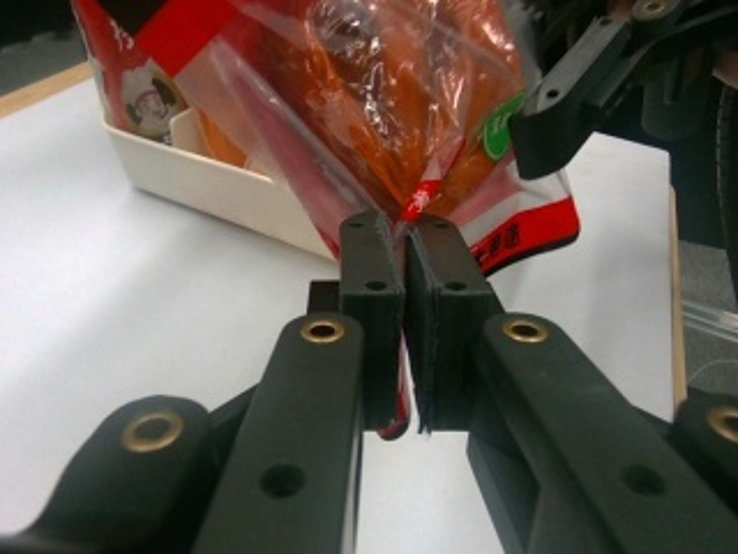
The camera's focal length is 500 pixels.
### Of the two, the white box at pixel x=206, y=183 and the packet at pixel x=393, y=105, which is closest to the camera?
packet

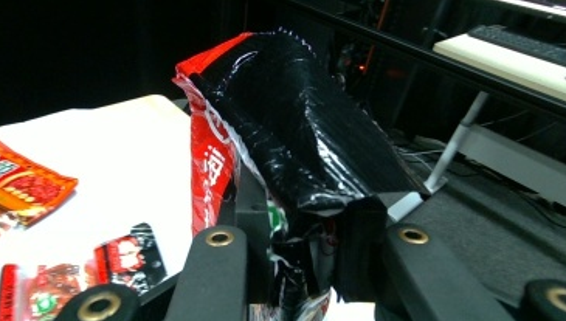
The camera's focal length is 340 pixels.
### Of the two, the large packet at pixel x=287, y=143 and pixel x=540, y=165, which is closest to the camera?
large packet at pixel x=287, y=143

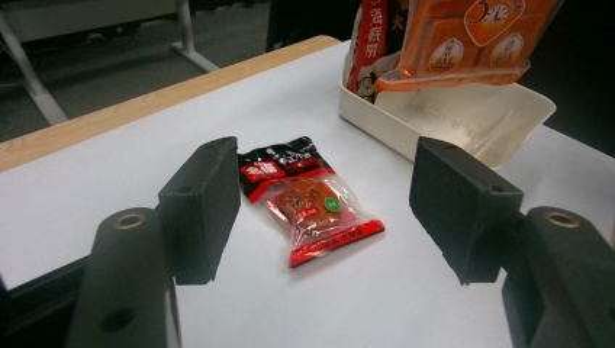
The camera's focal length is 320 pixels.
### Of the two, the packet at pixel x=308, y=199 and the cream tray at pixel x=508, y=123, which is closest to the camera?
packet

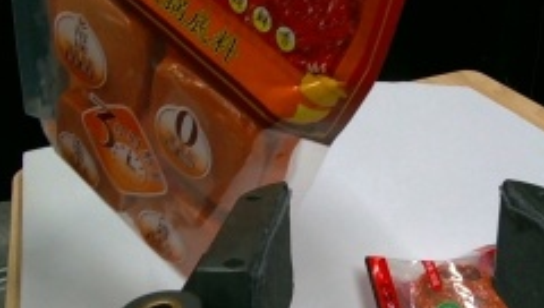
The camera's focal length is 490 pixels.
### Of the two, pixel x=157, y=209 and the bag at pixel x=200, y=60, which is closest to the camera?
bag at pixel x=200, y=60

